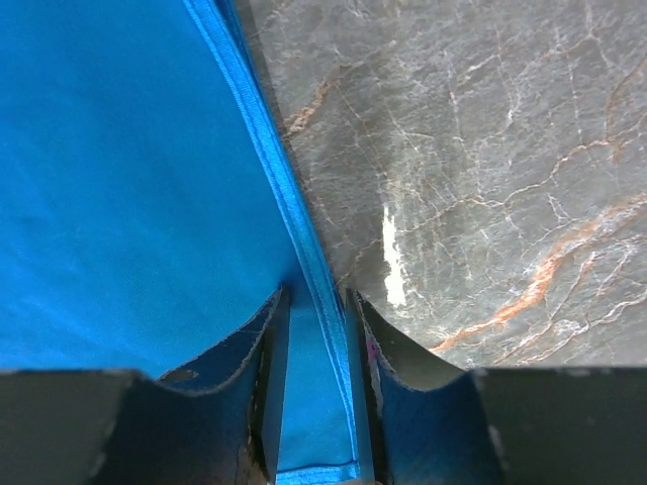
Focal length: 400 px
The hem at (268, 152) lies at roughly 12.8 cm from the camera.
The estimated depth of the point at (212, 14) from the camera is 11.2 cm.
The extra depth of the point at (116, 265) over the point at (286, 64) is 2.7 cm.
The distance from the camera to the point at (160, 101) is 12.3 cm.
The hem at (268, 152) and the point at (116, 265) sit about 7.3 cm from each other.
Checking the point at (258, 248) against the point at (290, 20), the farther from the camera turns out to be the point at (258, 248).
